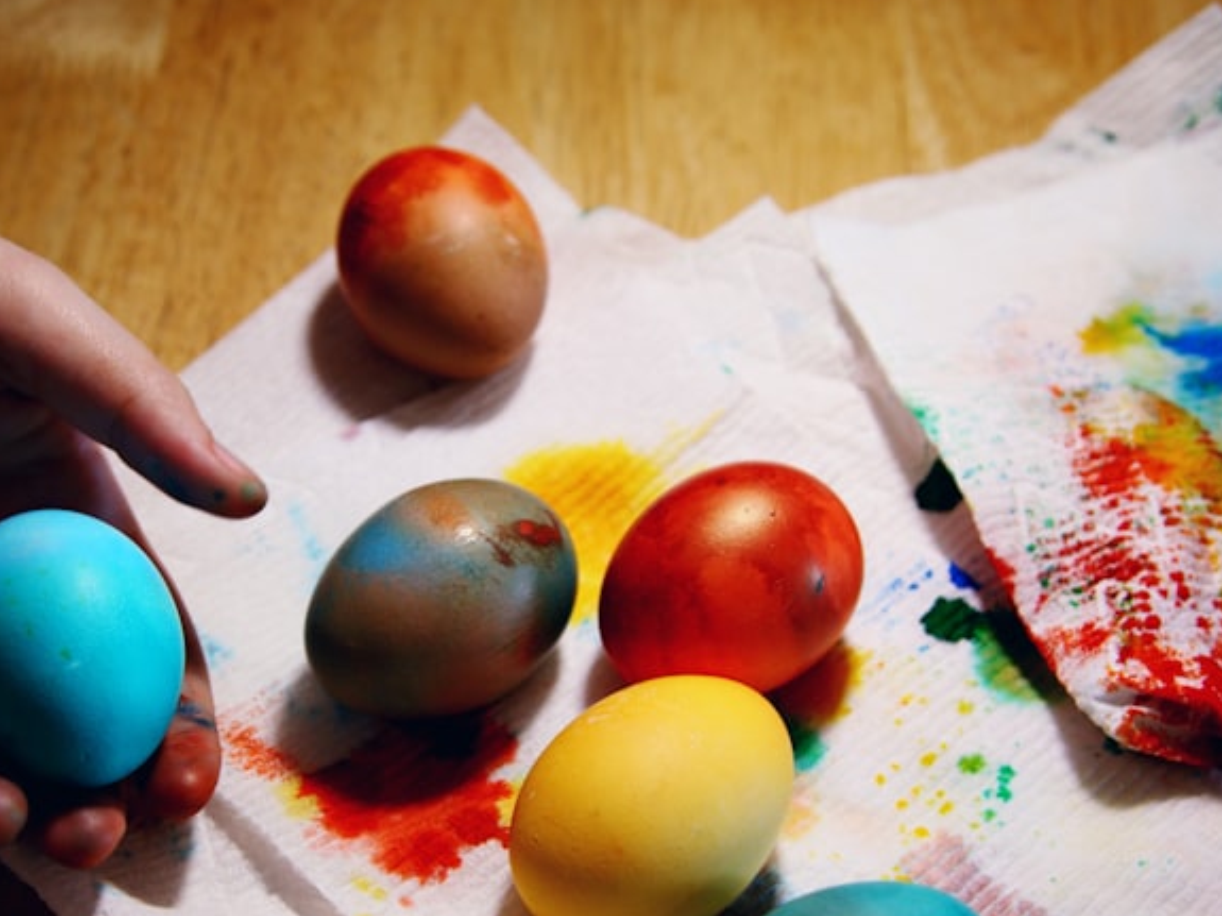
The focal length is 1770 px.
Query: What gripper opening do I need for the orange egg located at [443, 262] in centimeters?
Result: 4.6 centimeters
Query: dist the red egg located at [734, 579] to the orange egg located at [443, 262] in centimeters?
Result: Roughly 10.9 centimeters in a straight line.
Query: How far should the jaws open to grab the yellow egg located at [651, 810] in centimeters?
Result: I'd estimate 4.2 centimeters.
